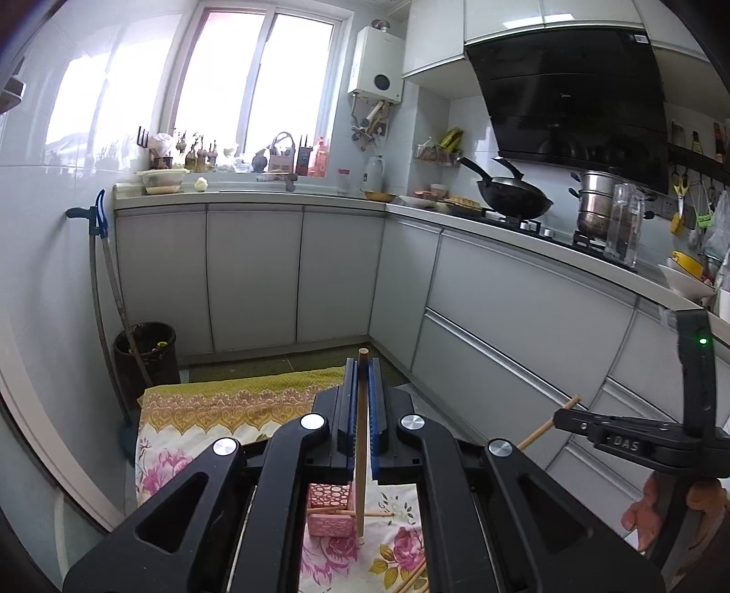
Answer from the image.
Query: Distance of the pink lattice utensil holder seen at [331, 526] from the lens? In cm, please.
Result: 32.0
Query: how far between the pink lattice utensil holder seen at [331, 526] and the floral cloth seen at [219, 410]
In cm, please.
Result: 37.8
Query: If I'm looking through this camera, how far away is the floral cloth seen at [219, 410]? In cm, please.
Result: 55.0
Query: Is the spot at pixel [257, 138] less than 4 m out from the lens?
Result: yes
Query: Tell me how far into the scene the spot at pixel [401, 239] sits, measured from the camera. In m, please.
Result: 1.228
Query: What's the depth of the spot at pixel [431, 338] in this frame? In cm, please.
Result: 110.3
